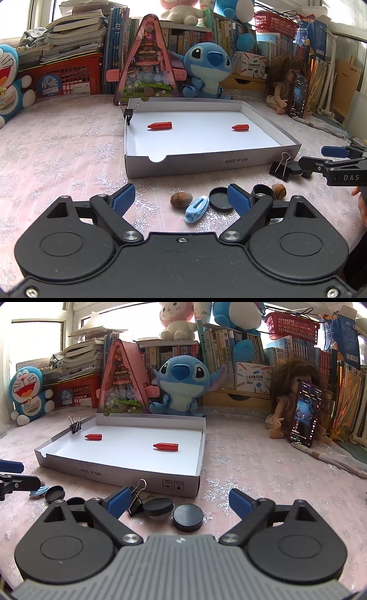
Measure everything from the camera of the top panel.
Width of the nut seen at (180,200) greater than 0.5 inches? yep
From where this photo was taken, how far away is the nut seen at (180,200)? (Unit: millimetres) 168 millimetres
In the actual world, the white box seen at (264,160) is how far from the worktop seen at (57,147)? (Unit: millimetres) 341 millimetres
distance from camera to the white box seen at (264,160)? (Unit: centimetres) 25.0 centimetres
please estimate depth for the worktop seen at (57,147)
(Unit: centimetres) 23.3 centimetres
